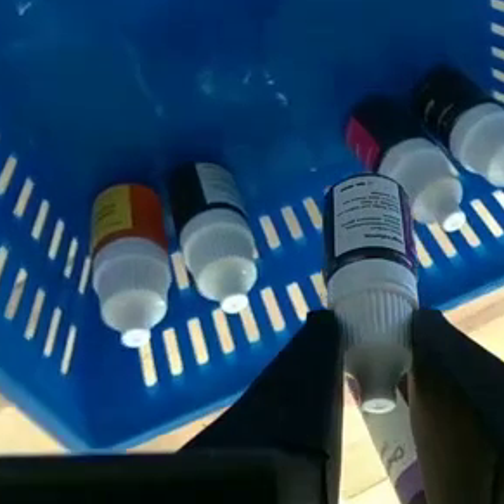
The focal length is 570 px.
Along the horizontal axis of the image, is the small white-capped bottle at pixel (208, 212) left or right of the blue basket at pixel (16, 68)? right
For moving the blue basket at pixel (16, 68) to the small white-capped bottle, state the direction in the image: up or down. down
